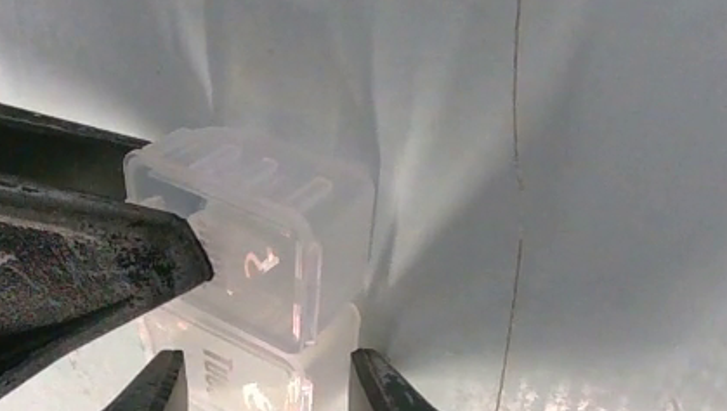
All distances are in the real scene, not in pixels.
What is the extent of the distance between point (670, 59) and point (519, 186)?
0.03 meters

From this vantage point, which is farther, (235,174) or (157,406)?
(235,174)

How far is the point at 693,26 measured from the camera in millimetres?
96

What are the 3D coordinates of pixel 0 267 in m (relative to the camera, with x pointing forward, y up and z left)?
(0.109, -0.009, 0.056)

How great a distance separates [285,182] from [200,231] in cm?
1.7

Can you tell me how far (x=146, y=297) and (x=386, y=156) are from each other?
4.6 centimetres

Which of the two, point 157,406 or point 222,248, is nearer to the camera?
point 157,406

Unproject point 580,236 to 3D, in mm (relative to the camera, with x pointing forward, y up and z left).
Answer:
(115, -5, -32)

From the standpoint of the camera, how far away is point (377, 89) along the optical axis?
0.12 meters

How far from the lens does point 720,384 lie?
0.11 meters

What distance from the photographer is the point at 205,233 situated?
12.3 cm

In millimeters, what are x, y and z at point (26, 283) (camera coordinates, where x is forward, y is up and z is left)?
(112, -12, 53)

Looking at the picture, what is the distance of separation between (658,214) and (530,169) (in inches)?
0.72

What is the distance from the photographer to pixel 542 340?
12.6 centimetres

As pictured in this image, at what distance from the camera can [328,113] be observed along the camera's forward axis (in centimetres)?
12.8

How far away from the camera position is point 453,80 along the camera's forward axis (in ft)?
0.37

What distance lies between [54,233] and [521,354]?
0.260 feet

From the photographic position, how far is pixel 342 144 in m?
0.13

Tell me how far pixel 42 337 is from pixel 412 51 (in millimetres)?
75

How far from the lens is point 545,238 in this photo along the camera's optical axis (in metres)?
0.12

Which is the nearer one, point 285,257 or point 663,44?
point 663,44
